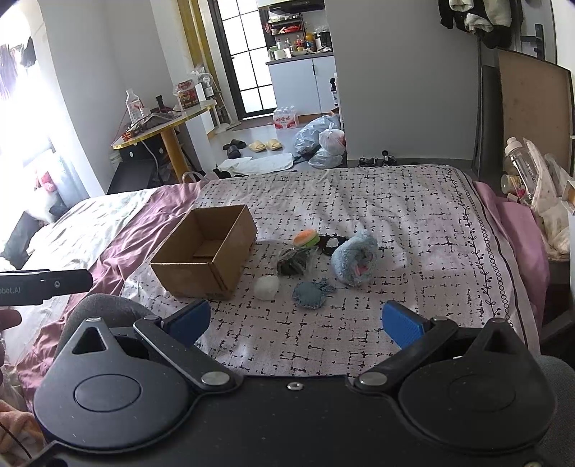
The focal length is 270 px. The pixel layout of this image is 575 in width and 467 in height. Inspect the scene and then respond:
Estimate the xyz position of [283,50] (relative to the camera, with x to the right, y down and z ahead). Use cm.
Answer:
(-13.1, -195.1, 231.9)

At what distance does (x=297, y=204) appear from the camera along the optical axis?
722 millimetres

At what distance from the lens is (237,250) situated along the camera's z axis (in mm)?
515

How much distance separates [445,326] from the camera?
78 millimetres

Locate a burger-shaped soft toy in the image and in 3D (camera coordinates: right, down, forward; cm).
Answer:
(306, 238), at (2.2, 0.3, 54.8)

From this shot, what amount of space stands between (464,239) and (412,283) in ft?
0.60

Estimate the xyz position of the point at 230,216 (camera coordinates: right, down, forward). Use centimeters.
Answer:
(-15.0, -4.7, 60.4)

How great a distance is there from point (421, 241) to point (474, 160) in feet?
4.74

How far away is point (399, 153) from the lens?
163.7cm

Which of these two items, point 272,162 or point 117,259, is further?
point 272,162

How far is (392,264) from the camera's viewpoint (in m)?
0.49

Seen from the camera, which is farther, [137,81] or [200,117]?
[200,117]

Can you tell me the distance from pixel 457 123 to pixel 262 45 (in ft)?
8.26

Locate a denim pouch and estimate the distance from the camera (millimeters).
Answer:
(310,295), 453 millimeters

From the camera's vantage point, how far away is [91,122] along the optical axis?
132.0cm

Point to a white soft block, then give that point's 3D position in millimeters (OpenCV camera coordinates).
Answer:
(267, 287), at (-50, 90, 467)

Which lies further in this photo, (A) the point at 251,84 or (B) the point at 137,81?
(A) the point at 251,84

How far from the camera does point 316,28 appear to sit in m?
2.36

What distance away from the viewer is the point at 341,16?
1.13 m

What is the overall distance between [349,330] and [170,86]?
1937 millimetres

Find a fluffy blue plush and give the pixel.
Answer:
(354, 260)
